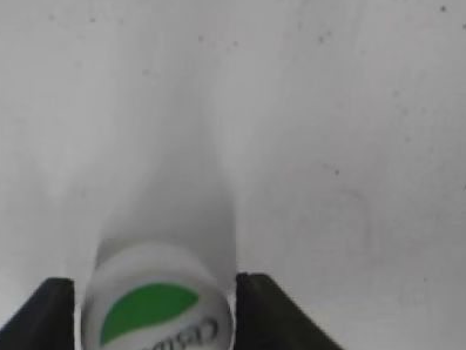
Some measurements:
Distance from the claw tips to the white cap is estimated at 0.4 inches.
